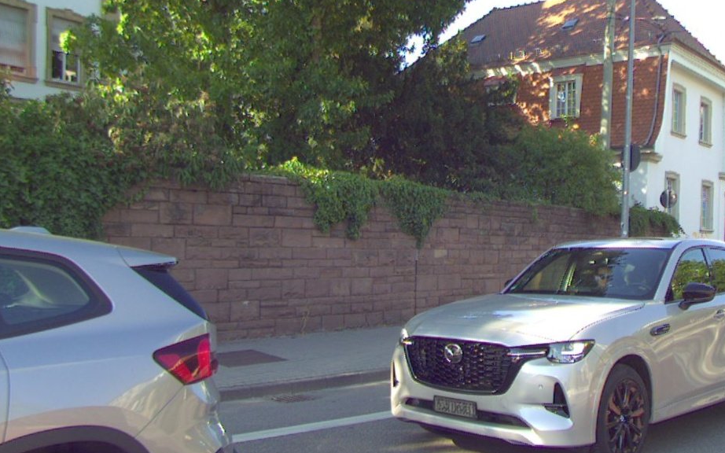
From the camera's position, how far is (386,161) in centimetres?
1838

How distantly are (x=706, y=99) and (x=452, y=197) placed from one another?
1920 centimetres

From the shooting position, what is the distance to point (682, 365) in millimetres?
6046

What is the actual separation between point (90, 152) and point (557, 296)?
645cm

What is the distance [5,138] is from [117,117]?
6.03 feet

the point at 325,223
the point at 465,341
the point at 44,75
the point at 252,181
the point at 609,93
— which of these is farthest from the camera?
the point at 44,75

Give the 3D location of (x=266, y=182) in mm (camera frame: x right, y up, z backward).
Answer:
(-1439, 645, -11959)

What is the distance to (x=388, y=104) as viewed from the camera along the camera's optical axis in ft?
58.8

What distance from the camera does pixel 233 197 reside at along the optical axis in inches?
455

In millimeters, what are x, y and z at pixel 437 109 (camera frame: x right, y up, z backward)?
(1844, 2702, -18897)

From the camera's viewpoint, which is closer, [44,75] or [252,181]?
[252,181]

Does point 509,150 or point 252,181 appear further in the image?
point 509,150

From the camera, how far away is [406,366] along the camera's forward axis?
6014 mm

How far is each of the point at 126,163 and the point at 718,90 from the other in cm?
2656

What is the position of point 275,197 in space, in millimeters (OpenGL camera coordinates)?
(-1312, 427, -12078)

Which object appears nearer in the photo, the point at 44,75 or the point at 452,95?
the point at 452,95

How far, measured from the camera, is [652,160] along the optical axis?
25.3 metres

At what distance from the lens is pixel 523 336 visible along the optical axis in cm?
526

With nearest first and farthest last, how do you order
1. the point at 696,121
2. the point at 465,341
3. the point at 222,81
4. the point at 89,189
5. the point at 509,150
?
the point at 465,341 < the point at 89,189 < the point at 222,81 < the point at 509,150 < the point at 696,121

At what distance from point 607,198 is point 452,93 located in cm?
479

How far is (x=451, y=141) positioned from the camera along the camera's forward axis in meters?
18.5

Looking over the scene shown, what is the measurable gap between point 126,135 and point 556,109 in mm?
20247

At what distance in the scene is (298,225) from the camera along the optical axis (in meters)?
12.4
